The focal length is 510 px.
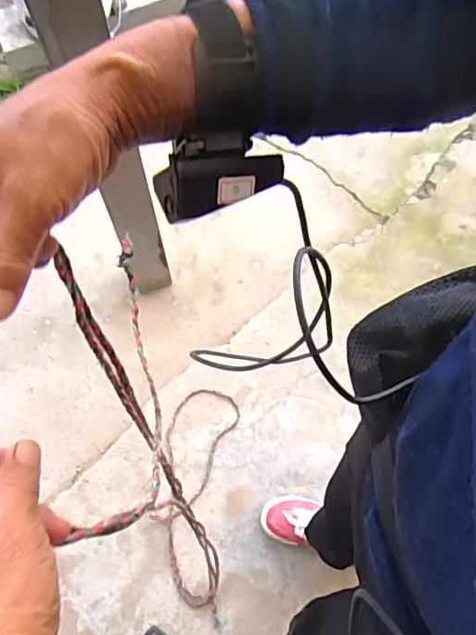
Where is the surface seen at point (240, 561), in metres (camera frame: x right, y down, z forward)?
(0.005, 0.542, 1.098)

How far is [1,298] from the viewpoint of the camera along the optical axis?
0.229 m

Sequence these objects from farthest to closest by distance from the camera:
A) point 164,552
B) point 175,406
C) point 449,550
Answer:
point 175,406, point 164,552, point 449,550

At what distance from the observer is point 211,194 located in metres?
0.284

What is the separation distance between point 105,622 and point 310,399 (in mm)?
691

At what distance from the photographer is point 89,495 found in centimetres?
115.1

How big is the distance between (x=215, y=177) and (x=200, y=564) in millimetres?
1044

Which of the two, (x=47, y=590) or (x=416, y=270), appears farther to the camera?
(x=416, y=270)

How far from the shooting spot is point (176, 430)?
4.013ft

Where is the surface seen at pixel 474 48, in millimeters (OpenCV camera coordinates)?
(110, -125, 265)

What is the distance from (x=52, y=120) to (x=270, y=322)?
1.124 meters

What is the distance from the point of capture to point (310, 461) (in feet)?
4.041

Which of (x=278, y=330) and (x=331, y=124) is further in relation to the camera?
(x=278, y=330)

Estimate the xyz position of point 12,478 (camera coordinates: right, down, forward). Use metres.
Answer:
(-0.118, 0.084, 0.252)

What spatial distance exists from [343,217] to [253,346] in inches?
18.20

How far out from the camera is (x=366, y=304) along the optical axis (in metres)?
1.309

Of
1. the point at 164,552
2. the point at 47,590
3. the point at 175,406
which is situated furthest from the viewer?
the point at 175,406

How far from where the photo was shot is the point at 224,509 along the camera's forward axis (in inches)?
45.45

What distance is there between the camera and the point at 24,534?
229 mm

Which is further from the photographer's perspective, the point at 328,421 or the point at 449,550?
the point at 328,421

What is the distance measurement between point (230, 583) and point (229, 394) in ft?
1.423

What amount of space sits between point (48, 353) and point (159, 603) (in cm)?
67.6

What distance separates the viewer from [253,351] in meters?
1.310
